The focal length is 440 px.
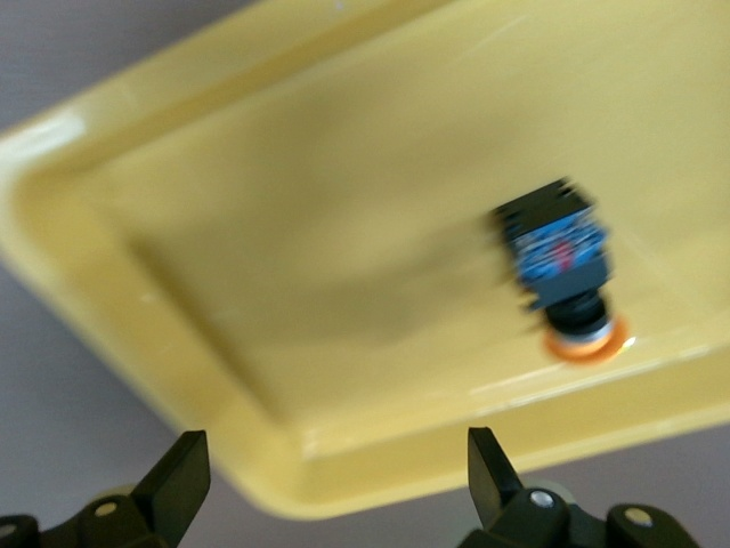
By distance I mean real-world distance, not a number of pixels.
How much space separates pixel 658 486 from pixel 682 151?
0.265 metres

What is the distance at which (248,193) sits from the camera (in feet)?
0.616

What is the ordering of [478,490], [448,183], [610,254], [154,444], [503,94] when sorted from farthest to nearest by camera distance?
[154,444], [610,254], [448,183], [503,94], [478,490]

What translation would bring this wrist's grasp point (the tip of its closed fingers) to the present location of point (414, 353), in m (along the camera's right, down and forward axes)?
(0.037, -0.017, 0.078)

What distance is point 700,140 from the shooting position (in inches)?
7.05

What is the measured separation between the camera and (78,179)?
0.584 feet

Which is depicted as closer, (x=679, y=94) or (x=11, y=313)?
(x=679, y=94)

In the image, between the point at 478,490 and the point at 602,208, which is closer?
the point at 478,490

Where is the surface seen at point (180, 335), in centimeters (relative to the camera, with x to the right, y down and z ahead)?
(-9.5, 3.0, 22.4)

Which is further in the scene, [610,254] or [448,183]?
[610,254]

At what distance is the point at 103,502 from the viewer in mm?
104

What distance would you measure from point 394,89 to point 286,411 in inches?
7.57

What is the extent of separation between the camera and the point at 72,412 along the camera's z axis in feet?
0.863

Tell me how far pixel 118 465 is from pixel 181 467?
0.213 meters

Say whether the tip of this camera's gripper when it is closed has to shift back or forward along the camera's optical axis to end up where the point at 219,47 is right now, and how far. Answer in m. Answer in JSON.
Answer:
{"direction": "back", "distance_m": 0.024}

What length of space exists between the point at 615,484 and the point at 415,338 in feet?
0.702

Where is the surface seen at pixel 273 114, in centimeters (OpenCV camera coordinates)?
(-3.6, -6.2, 17.0)

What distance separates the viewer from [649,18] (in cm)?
15.4

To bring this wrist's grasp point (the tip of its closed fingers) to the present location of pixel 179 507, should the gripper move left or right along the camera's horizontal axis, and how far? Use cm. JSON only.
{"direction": "left", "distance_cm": 4.3}

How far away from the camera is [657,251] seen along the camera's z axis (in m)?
0.209

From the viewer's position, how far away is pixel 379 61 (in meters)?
0.160

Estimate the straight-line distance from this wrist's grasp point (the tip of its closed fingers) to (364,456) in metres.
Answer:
0.132

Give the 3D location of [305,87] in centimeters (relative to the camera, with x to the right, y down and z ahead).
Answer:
(-2.3, -7.0, 16.4)

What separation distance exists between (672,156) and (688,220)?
1.41 inches

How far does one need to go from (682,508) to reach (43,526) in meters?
0.493

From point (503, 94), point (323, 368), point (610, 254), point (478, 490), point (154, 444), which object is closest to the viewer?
point (478, 490)

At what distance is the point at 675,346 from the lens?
24.4cm
